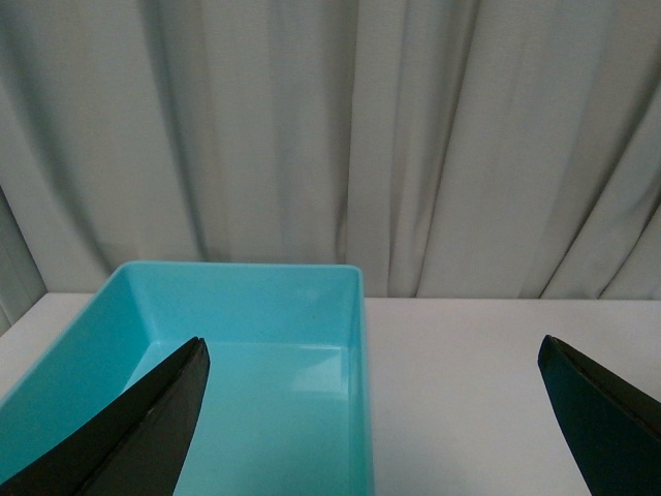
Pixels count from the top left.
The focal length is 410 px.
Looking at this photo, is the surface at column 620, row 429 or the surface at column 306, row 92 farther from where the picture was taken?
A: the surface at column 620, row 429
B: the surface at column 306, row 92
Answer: B
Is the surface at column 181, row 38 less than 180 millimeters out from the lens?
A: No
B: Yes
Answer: A
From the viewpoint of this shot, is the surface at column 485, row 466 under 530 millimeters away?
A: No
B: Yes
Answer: B
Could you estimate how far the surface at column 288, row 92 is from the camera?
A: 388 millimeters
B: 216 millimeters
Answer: A
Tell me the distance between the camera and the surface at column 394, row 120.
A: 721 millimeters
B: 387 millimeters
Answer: B
